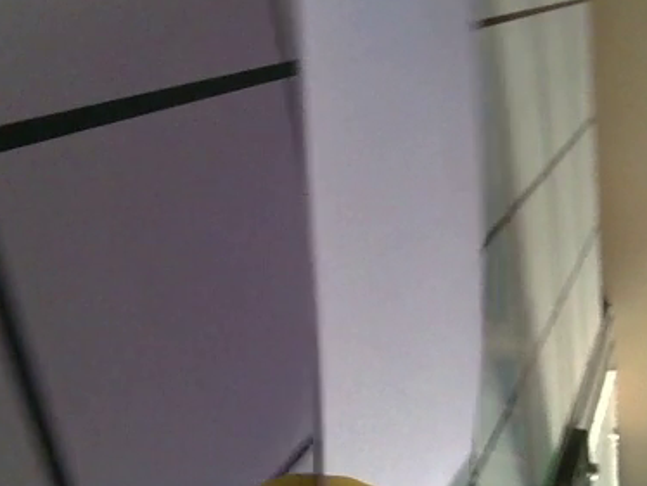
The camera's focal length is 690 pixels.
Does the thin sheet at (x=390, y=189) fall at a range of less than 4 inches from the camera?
No.

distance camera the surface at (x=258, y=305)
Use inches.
6.7 inches.

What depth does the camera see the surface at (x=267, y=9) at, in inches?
6.9 inches.

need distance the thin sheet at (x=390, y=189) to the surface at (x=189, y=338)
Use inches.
4.4 inches.

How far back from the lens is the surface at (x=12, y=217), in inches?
4.3 inches.

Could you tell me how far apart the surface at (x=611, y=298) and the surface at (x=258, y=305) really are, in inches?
25.5 inches.

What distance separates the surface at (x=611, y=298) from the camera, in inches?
28.8 inches.

